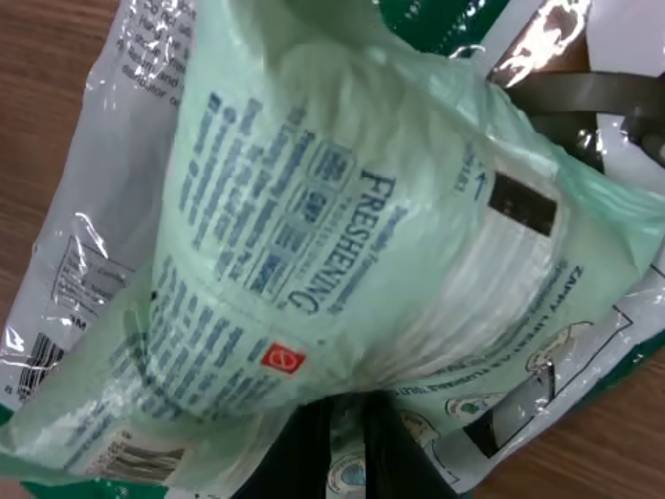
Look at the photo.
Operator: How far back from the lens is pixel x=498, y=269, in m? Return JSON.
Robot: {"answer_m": 0.063}
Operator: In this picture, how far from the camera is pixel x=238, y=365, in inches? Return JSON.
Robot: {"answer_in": 2.7}
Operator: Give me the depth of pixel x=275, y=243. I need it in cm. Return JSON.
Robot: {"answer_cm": 6.1}
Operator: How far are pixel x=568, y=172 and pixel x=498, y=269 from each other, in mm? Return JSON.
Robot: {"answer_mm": 21}
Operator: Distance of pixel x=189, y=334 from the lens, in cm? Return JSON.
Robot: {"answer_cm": 6.9}
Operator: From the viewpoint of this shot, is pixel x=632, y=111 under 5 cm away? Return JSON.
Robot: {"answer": false}
